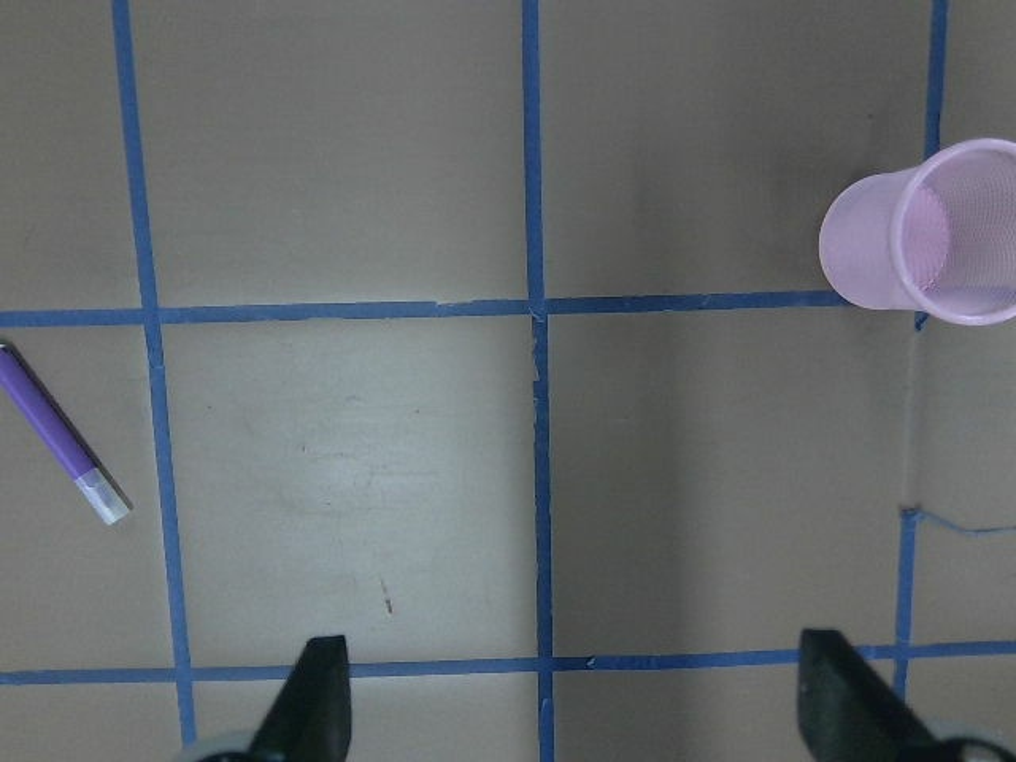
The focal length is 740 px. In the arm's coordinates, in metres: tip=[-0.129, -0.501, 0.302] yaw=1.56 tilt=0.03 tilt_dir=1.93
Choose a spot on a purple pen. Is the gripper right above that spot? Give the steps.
Purple pen: pixel (34, 404)
Spot straight below the gripper: (523, 423)
Error right in the image ~ -0.304 m
Error up in the image ~ 0.022 m
Image right, in the arm's axes = (cos(yaw), sin(yaw)) = (cos(1.56), sin(1.56)) = (0.011, 1.000)
Image up, in the arm's axes = (-sin(yaw), cos(yaw)) = (-1.000, 0.011)
Move = error right * image right + error up * image up = -0.304 * (0.011, 1.000) + 0.022 * (-1.000, 0.011) = (-0.025, -0.304) m
Goal = tip + move = (-0.129, -0.501) + (-0.025, -0.304) = (-0.154, -0.805) m
Distance to move = sqrt((-0.025)**2 + (-0.304)**2) = 0.305 m
Lined up (within 0.02 m)? 0.305 >= 0.02, so no
